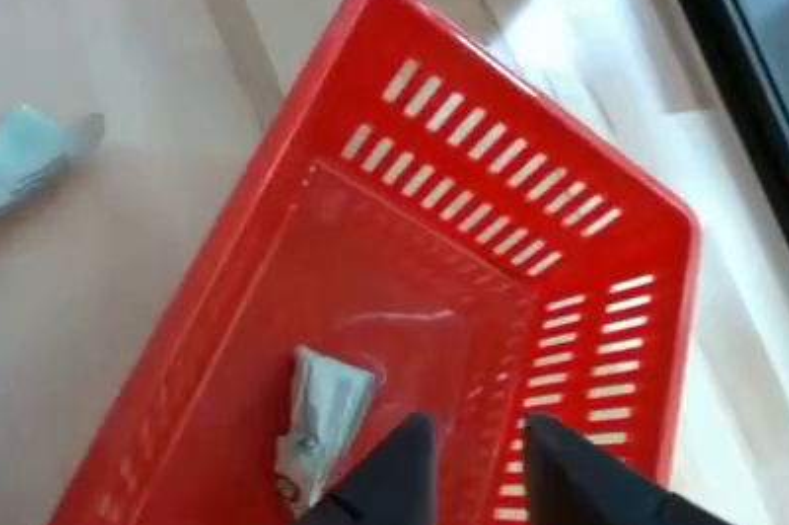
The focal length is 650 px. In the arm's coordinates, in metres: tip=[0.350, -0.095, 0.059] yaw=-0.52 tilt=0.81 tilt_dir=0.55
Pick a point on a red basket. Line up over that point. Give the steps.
Red basket: at (456, 283)
Spot straight below the gripper: (350, 486)
Offset right in the image ~ 0.032 m
Offset up in the image ~ 0.063 m
Image right, in the arm's axes = (cos(yaw), sin(yaw)) = (cos(-0.52), sin(-0.52)) = (0.868, -0.497)
Image up, in the arm's axes = (-sin(yaw), cos(yaw)) = (0.497, 0.868)
Move = offset right * image right + offset up * image up = 0.032 * (0.868, -0.497) + 0.063 * (0.497, 0.868) = (0.059, 0.039) m
New position = tip + move = (0.350, -0.095) + (0.059, 0.039) = (0.409, -0.056) m
Distance to move = sqrt(0.059**2 + 0.039**2) = 0.071 m
Lined up before moving (within 0.02 m)? 0.071 >= 0.02, so no
